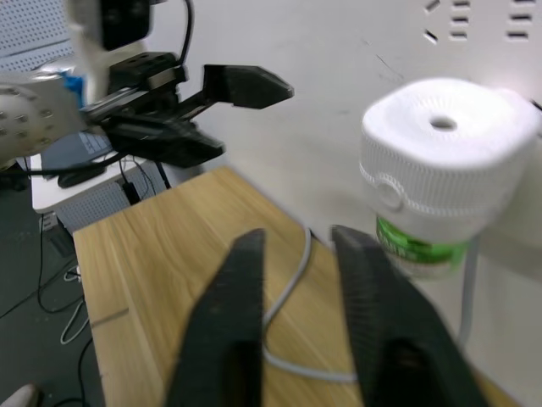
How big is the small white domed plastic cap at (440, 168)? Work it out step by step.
True size ≈ 7.9 cm
Edges: (425, 241), (460, 80)
Apparent size = √((460 - 425)² + (241 - 80)²) = 165 px
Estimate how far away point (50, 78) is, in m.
0.21
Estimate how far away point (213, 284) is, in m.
0.07
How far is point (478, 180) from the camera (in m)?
0.12
